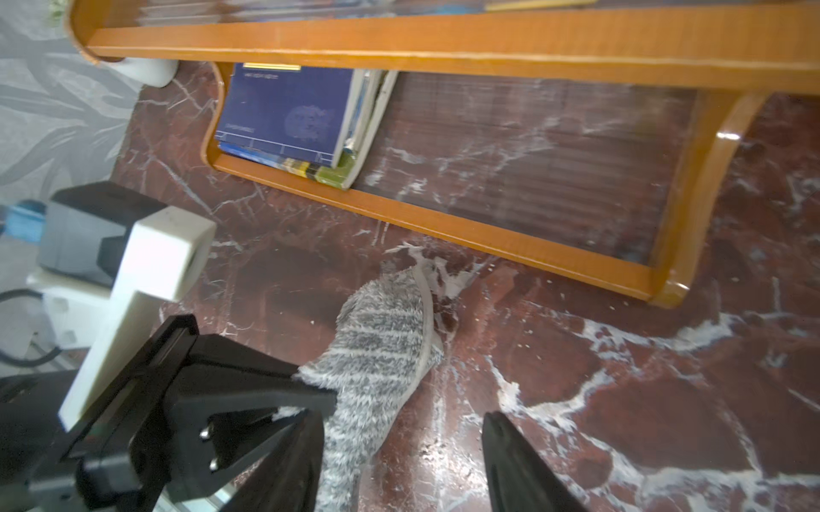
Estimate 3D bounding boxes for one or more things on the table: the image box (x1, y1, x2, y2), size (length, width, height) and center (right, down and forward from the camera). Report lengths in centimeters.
wooden shelf: [201, 62, 767, 307], [50.0, 12.6, 5.6], [-3.5, -9.6, 28.1] cm

